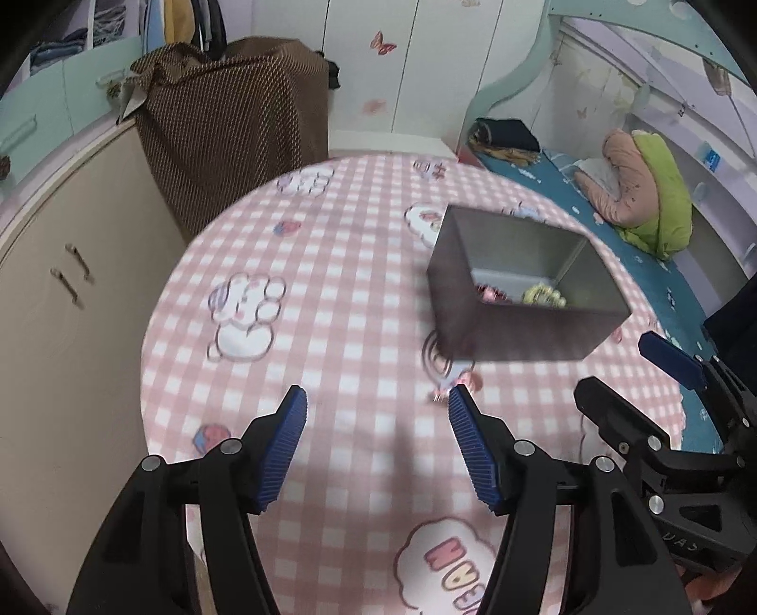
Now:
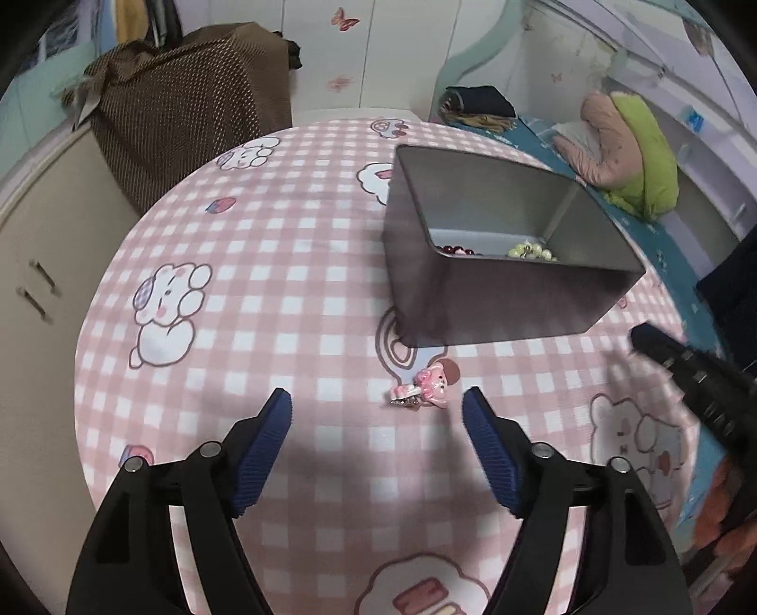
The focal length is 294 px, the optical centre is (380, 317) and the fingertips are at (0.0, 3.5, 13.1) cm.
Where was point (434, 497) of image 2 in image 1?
[460, 474]
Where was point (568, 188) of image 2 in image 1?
[577, 242]
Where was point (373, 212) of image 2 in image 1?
[419, 250]
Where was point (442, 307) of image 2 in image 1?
[473, 333]
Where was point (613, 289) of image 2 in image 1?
[606, 328]
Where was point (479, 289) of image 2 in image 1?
[502, 323]
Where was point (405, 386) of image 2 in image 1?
[443, 390]
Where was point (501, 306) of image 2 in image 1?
[517, 336]
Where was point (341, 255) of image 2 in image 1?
[394, 285]
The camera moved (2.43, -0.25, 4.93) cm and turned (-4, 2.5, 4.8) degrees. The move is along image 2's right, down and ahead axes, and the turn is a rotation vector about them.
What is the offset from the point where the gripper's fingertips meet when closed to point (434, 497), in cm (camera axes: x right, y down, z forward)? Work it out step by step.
In image 1: (460, 474)
Lens distortion: large, but it mostly cancels out here
With the camera's turn undone = (460, 474) rotated by (4, -2.5, -4.8) degrees = (455, 441)
Parallax in y = 441 - 497 = -56 px
Pixels from centre = 441 - 317 = 124 px
Depth = (focal length * move down - pixels from centre * move ahead) / parallax = (294 * (-0.25) - 124 * 4.93) / (-56) = (-73.5 - 611.32) / (-56) = -684.82 / (-56) = 12.2 cm
Right of the camera ≈ 2.7 cm
Down from the camera ≈ 8.8 cm
Offset = (right, down, depth) - fingertips = (2.7, 8.8, 12.2) - (0.0, 3.5, 13.1) = (2.7, 5.3, -0.9) cm
If I closed now, would that point be between the fingertips? no
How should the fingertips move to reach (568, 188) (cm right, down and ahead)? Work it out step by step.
In image 1: (577, 242)
Lens distortion: too large to triangulate
Depth ≈ 17.3 cm
Right of the camera ≈ 14.3 cm
Down from the camera ≈ -9.7 cm
Offset = (right, down, depth) - fingertips = (14.3, -9.7, 17.3) - (0.0, 3.5, 13.1) = (14.3, -13.2, 4.2) cm
If I closed now, would that point be between the fingertips? no
